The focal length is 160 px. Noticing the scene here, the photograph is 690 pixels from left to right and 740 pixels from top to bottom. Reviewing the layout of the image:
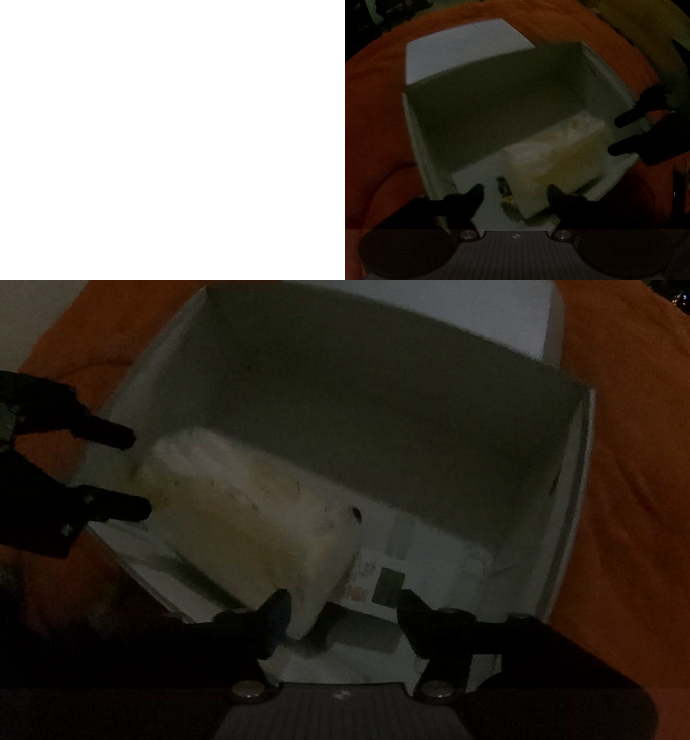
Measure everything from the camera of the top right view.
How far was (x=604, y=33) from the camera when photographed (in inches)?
21.06

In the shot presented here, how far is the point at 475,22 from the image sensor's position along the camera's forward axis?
451mm

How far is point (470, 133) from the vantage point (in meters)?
0.297

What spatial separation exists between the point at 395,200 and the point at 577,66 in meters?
0.487

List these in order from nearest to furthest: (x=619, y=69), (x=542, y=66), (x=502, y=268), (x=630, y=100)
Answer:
1. (x=502, y=268)
2. (x=630, y=100)
3. (x=542, y=66)
4. (x=619, y=69)

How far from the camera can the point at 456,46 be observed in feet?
1.162

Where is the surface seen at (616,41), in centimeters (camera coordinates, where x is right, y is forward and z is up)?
(46.3, 52.7, 51.8)

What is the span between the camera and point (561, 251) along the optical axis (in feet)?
0.167

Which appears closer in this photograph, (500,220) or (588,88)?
(500,220)

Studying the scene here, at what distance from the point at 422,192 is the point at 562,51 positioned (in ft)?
1.310

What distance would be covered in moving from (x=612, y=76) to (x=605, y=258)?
33.1 cm

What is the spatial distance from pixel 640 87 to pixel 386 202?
2.683ft

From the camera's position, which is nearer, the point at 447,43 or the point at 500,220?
the point at 500,220

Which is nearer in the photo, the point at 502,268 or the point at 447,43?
the point at 502,268

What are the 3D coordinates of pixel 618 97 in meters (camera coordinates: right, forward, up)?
(0.198, 0.261, 0.106)

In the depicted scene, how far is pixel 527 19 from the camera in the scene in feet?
1.592

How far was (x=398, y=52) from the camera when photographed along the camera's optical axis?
372mm

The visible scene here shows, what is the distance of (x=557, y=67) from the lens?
1.076 feet

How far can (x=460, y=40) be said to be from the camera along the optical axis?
366 millimetres

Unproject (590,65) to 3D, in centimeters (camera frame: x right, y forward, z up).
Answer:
(15.5, 28.5, 18.3)

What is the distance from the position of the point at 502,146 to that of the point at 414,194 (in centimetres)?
19.7

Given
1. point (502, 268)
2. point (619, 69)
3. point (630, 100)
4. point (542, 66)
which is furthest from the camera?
point (619, 69)

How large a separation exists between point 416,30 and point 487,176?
2.206 feet
